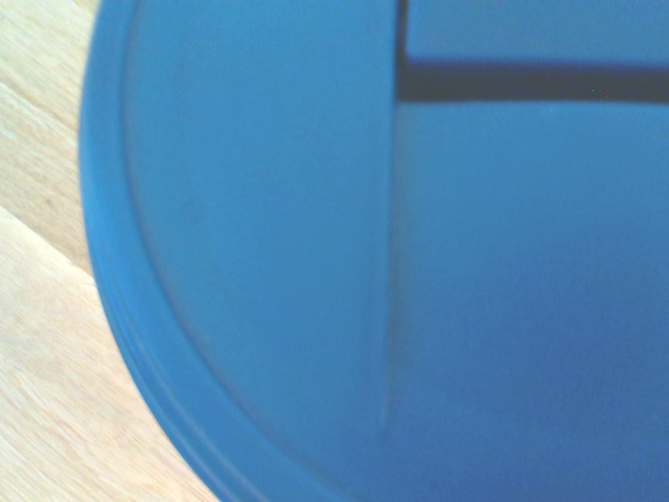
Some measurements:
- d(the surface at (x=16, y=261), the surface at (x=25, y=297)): 0.018 m.
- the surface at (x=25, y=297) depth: 0.291 m.
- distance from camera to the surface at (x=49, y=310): 0.289 m.
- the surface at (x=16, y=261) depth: 0.294 m.
